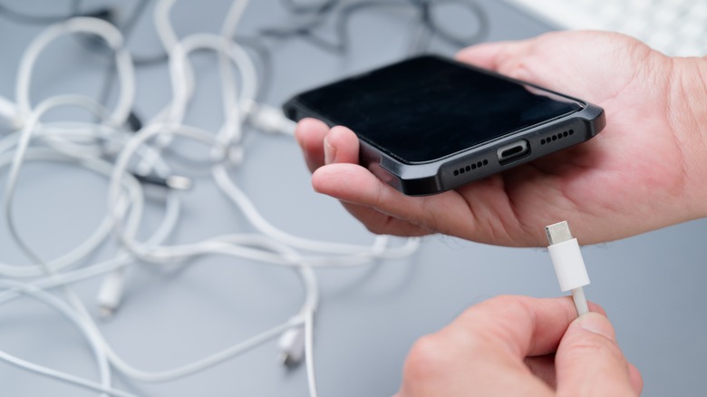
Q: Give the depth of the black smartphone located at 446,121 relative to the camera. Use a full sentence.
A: The black smartphone located at 446,121 appears at a camera distance of 41.4 centimetres.
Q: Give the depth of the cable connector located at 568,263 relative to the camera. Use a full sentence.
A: The cable connector located at 568,263 appears at a camera distance of 34.9 centimetres.
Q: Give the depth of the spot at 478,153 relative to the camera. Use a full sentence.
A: The spot at 478,153 appears at a camera distance of 38.0 centimetres.
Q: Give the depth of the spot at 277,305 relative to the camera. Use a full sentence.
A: The spot at 277,305 appears at a camera distance of 44.1 centimetres.
